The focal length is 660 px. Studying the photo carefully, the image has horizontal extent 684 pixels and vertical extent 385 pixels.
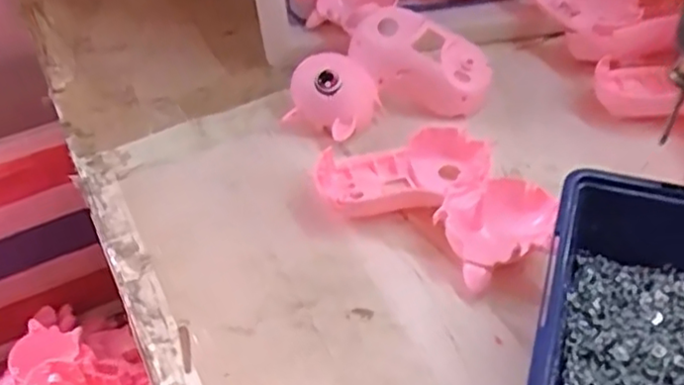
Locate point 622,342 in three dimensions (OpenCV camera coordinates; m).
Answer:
(0.146, 0.078, 0.344)

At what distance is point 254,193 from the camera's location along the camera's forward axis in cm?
47.4

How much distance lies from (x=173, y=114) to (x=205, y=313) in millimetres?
197

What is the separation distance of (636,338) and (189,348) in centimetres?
24.6

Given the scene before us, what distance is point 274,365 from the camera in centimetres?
37.6

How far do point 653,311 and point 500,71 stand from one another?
0.262 metres

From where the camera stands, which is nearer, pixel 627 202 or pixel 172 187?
pixel 627 202

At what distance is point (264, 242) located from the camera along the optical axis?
443 millimetres

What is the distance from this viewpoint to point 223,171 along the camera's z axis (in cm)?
48.8

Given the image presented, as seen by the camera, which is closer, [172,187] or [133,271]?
[133,271]

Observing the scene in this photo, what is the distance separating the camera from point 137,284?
16.42 inches

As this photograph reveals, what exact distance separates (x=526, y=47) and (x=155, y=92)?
1.038 ft

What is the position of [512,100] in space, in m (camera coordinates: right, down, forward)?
(0.139, -0.075, 0.537)

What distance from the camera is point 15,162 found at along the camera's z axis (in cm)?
99.8

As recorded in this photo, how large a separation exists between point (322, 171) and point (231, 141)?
0.100 m

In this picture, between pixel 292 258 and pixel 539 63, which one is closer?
pixel 292 258

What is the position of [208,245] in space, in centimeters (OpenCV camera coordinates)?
(-9.0, 3.6, 44.6)

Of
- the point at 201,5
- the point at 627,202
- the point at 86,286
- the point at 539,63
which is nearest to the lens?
the point at 627,202

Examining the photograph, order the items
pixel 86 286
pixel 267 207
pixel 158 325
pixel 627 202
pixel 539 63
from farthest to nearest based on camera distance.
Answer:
1. pixel 86 286
2. pixel 539 63
3. pixel 267 207
4. pixel 158 325
5. pixel 627 202

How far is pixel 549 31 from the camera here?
56.3 centimetres

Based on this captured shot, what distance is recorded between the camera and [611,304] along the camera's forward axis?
1.162ft

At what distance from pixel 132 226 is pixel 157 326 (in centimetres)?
8.8

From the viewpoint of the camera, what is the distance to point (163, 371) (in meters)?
0.372
